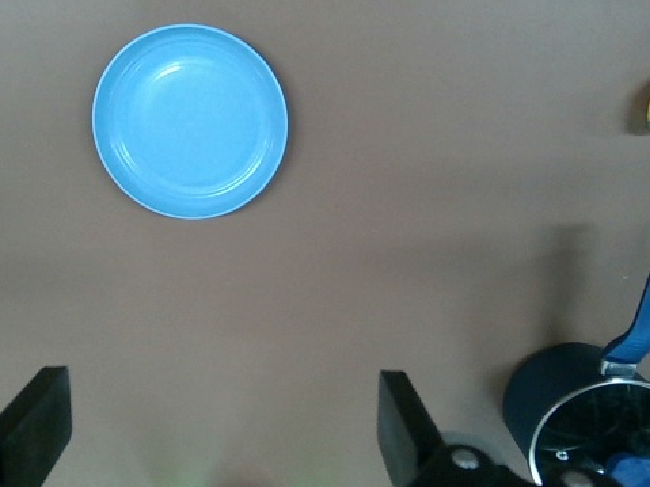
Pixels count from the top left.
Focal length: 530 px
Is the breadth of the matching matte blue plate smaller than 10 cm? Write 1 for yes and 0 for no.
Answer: 0
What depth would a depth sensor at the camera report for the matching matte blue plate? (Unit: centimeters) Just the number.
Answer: 55.1
